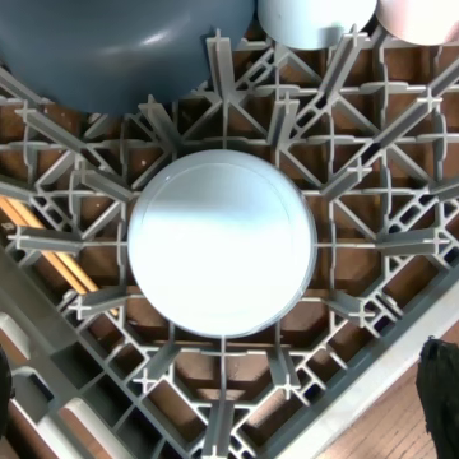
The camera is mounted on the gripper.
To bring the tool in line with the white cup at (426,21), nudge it right.
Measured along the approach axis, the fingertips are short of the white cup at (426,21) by 20.5 cm.
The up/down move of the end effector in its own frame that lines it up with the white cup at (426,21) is 8.2 cm up.
